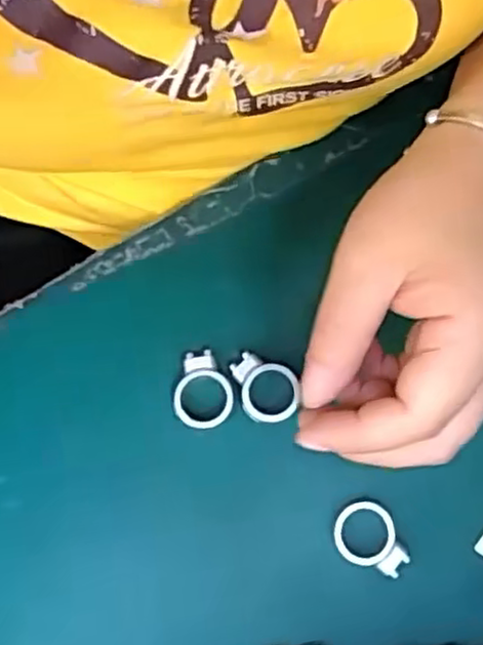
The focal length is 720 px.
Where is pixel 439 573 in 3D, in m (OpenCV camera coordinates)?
(0.084, 0.106, 0.301)

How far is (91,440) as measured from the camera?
1.096ft

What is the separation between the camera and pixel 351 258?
243 millimetres

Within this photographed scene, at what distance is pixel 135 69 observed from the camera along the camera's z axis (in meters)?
0.244

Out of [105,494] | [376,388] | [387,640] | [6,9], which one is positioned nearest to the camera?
[6,9]

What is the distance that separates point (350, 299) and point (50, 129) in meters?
0.121

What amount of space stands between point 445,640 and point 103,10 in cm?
26.9

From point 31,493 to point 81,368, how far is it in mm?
58

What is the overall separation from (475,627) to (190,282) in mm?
194

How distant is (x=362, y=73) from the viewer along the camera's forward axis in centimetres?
25.9

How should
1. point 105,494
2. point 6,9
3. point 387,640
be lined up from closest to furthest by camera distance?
point 6,9, point 387,640, point 105,494

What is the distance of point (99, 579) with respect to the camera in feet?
1.051

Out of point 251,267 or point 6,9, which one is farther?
point 251,267

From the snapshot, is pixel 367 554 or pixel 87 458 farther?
pixel 87 458

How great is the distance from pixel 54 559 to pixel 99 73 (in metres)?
0.204

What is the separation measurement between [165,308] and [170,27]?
14.3 cm

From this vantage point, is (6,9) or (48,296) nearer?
(6,9)

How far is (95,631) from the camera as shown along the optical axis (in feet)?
1.030

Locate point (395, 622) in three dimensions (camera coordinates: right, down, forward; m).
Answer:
(0.064, 0.124, 0.299)

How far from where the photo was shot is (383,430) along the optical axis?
0.227 meters

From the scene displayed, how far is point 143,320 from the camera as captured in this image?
342 millimetres

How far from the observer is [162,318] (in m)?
0.341

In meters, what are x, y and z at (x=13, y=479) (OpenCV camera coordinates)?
(-0.099, 0.069, 0.330)
